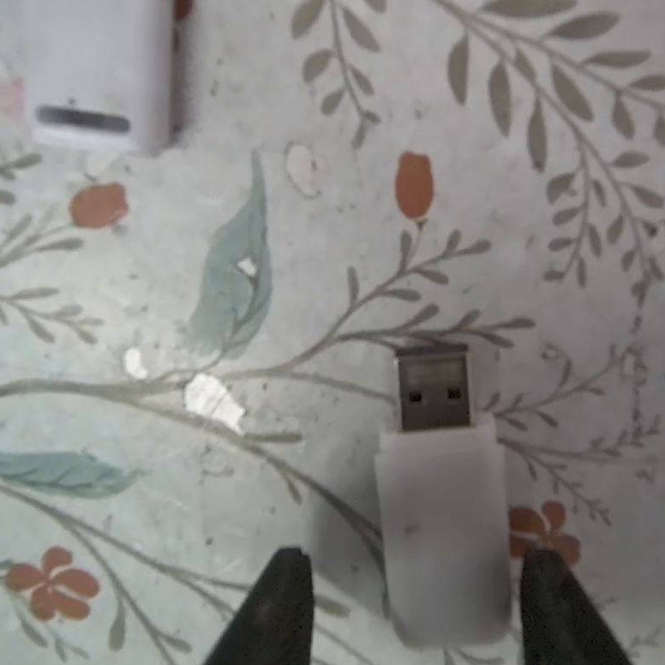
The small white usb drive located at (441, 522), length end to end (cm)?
5.0 centimeters.
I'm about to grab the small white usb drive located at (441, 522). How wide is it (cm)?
2.1 centimeters.
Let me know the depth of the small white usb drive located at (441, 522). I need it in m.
0.094 meters.
